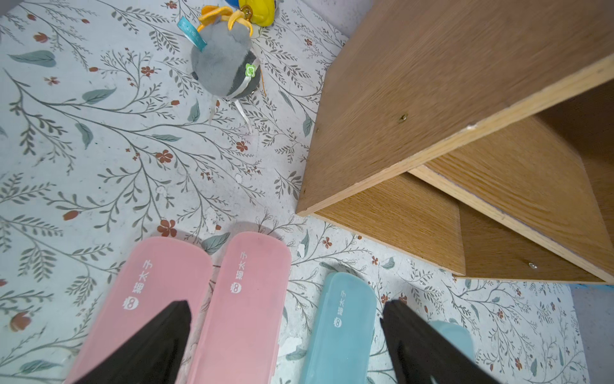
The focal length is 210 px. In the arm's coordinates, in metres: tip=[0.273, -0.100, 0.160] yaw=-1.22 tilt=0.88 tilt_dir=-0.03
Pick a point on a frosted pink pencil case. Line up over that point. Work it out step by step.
Frosted pink pencil case: pixel (235, 355)
Spot straight below the gripper: (237, 288)
Gap right in the image ≈ 0.002 m
Gap up in the image ≈ -0.054 m
Image right, in the arm's axes = (cos(yaw), sin(yaw)) = (cos(-1.22), sin(-1.22)) = (0.344, -0.939)
Image up, in the arm's axes = (-sin(yaw), cos(yaw)) = (0.939, 0.344)
Move = gap right · image right + gap up · image up = 0.002 · (0.344, -0.939) + (-0.054) · (0.939, 0.344) = (-0.050, -0.020) m
New position = tip + move = (0.273, -0.100) + (-0.050, -0.020) = (0.223, -0.120) m
Distance to move = √((-0.050)² + (-0.020)²) = 0.054 m
Lined up before moving (within 0.02 m)? 0.054 ≥ 0.02, so no
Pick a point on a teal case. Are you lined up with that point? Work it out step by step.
Teal case: pixel (342, 338)
Spot straight below the gripper: (237, 288)
Gap right in the image ≈ 0.123 m
Gap up in the image ≈ -0.055 m
Image right, in the arm's axes = (cos(yaw), sin(yaw)) = (cos(-1.22), sin(-1.22)) = (0.344, -0.939)
Image up, in the arm's axes = (-sin(yaw), cos(yaw)) = (0.939, 0.344)
Move = gap right · image right + gap up · image up = 0.123 · (0.344, -0.939) + (-0.055) · (0.939, 0.344) = (-0.009, -0.134) m
New position = tip + move = (0.273, -0.100) + (-0.009, -0.134) = (0.264, -0.234) m
Distance to move = √((-0.009)² + (-0.134)²) = 0.134 m
Lined up (within 0.02 m)? 0.134 ≥ 0.02, so no
